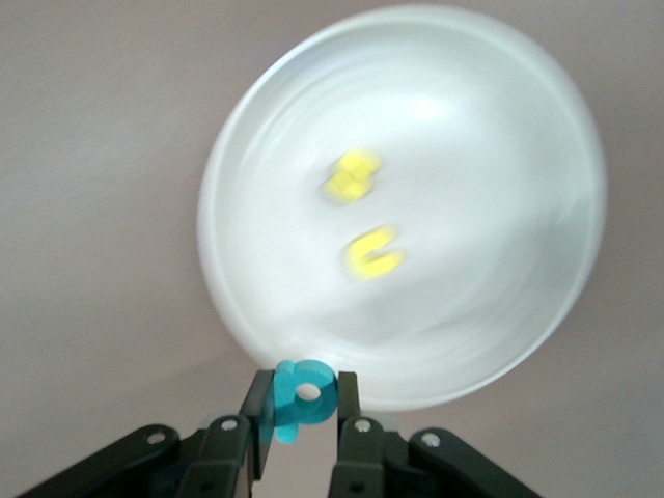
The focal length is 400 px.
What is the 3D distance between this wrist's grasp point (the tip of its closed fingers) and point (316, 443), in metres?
0.112

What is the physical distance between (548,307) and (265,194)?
6.46 inches

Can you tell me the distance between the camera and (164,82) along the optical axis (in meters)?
0.200

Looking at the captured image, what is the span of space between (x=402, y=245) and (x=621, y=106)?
0.449 ft

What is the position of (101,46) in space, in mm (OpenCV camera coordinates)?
(-115, -100, 195)

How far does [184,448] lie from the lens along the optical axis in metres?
0.114

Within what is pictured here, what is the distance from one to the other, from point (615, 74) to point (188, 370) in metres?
0.288

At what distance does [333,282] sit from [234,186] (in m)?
0.074

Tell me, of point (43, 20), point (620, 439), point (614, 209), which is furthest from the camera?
point (620, 439)

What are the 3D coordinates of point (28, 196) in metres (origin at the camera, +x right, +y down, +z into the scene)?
(-0.163, -0.029, 0.211)

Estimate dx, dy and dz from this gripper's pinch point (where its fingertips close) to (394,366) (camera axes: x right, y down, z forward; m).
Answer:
(0.046, 0.008, 0.069)

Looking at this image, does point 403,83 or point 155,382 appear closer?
point 403,83

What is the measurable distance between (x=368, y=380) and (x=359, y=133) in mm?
137

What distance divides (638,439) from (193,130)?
1.099 feet

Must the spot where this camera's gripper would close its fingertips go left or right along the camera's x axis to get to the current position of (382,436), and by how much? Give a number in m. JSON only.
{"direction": "right", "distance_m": 0.024}

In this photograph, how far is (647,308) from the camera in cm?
23.9

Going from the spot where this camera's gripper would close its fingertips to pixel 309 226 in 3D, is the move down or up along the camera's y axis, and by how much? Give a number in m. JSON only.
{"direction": "up", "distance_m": 0.073}

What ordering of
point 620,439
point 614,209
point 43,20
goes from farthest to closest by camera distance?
point 620,439, point 614,209, point 43,20

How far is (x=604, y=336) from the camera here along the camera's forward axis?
0.796 ft

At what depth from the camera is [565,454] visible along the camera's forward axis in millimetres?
263

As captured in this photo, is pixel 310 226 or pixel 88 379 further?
pixel 88 379

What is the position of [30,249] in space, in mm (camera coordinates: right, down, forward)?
(-167, -1, 218)

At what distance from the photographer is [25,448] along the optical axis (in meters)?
0.249

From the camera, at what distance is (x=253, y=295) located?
0.706ft

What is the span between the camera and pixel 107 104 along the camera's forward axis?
20.2 cm

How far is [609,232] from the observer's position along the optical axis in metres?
0.227
